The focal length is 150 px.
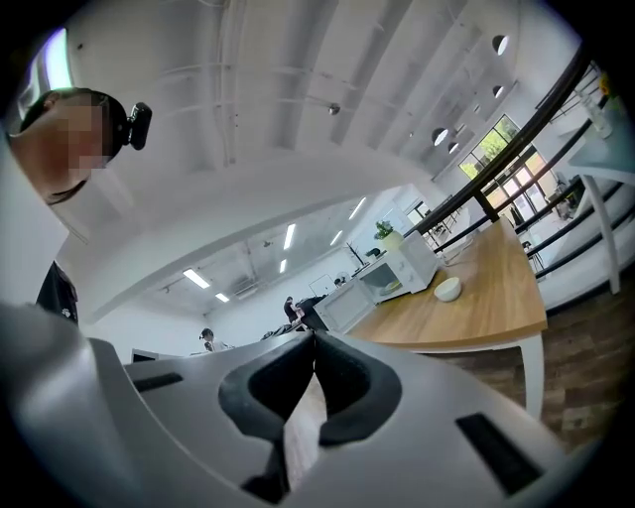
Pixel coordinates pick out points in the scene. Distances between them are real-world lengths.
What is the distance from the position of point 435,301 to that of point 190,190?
2.641 metres

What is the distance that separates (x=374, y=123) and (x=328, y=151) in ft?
5.356

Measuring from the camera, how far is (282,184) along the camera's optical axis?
2073 millimetres

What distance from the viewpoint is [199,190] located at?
161.9 centimetres

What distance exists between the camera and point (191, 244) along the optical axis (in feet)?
4.476

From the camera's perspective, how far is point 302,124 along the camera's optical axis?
2.117 meters

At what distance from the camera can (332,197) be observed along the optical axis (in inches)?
90.05

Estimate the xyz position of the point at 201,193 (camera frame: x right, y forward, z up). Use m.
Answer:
(-1.526, 1.613, 0.842)

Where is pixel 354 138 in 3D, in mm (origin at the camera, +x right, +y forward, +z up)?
(953, 3170, 3029)

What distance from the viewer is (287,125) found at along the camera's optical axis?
2.137 m

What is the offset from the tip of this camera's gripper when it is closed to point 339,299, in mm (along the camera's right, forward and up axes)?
(151, 822, -212)

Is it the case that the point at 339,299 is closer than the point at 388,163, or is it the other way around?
the point at 339,299

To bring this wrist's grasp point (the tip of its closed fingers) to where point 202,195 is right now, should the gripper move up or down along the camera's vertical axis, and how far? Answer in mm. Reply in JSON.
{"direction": "up", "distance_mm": 861}

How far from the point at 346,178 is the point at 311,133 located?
1224 mm

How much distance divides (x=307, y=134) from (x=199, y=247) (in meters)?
2.846

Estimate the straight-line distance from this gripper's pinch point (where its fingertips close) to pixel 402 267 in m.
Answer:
0.691

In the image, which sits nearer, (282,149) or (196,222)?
(196,222)

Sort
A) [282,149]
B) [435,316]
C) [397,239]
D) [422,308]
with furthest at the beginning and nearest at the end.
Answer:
[282,149] > [397,239] > [422,308] > [435,316]

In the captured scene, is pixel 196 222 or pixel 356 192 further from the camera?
pixel 356 192

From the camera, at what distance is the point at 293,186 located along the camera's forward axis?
212.2 cm

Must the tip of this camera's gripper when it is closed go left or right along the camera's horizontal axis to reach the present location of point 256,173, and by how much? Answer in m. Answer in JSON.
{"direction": "left", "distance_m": 0.915}

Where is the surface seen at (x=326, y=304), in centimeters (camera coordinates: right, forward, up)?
(6.0, 90.3, -28.9)

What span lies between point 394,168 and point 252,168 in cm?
390.5

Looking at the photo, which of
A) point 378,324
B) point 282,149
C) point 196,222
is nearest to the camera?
point 378,324

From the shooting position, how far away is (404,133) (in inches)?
132.50

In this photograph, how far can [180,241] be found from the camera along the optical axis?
4.355 feet

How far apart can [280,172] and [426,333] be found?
257.5 cm
